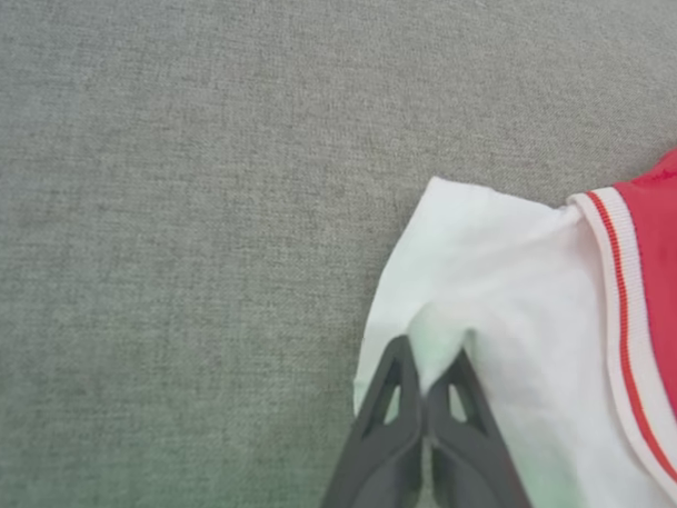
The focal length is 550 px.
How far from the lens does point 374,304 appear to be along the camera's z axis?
0.458 feet

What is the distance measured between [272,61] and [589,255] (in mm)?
121

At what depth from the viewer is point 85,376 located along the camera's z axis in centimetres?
12.9

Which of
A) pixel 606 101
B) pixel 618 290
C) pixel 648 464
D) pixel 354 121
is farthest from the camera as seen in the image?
pixel 606 101

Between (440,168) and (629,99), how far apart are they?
11.2 cm

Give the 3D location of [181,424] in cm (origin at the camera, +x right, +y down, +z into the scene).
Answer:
(-3.4, 3.8, 12.6)

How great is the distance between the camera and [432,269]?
0.472ft

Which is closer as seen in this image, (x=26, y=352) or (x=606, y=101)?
(x=26, y=352)

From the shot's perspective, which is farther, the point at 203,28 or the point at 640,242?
the point at 203,28

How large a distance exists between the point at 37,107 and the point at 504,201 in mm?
131

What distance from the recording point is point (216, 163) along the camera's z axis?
0.16m

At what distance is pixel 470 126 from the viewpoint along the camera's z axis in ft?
0.64

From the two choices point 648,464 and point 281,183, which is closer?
point 648,464

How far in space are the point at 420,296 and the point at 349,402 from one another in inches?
1.27

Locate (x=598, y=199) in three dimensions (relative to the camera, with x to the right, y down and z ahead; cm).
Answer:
(7.9, -1.7, 15.6)

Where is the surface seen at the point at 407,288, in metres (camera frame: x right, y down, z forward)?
(0.018, 0.009, 0.141)

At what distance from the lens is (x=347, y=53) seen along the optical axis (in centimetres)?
20.3

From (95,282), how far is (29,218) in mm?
24

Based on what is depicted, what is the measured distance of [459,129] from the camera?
0.19 metres

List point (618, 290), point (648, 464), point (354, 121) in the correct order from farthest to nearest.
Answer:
point (354, 121), point (618, 290), point (648, 464)

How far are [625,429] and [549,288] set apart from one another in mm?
42

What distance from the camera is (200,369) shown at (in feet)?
0.44

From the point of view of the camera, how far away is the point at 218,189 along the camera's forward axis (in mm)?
160
